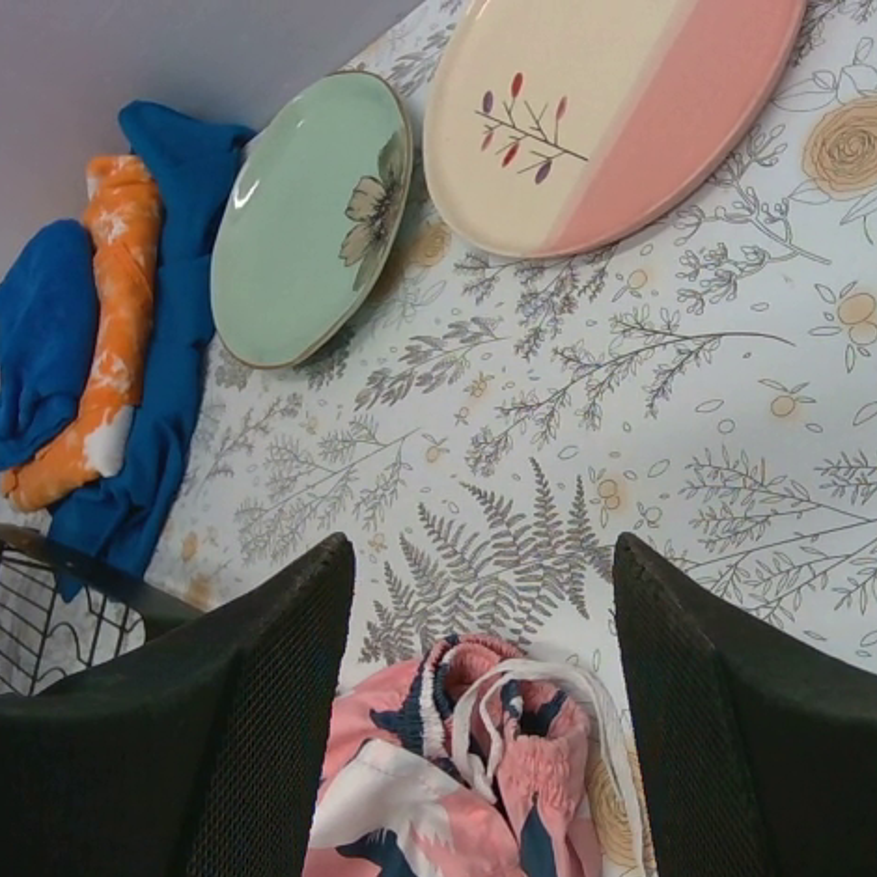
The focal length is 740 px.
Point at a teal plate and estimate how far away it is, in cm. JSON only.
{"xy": [314, 206], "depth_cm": 48.2}
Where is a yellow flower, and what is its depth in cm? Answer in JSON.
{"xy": [863, 140], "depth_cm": 27.1}
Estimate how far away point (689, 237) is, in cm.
31.0
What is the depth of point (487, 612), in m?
0.338
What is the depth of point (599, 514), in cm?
31.2
